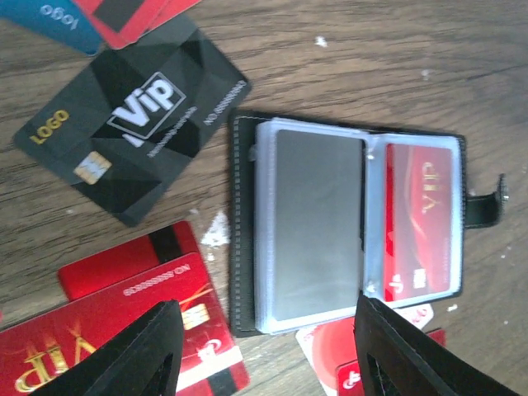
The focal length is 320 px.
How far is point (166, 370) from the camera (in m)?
0.083
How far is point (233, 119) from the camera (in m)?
0.149
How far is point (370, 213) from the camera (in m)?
0.168
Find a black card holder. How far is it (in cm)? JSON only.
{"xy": [483, 210], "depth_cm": 20.6}
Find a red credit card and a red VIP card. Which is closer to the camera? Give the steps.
Red credit card: pixel (417, 266), depth ≈ 18.2 cm
Red VIP card: pixel (112, 266), depth ≈ 13.0 cm
Comparison: 13.0 < 18.2
Closer: red VIP card
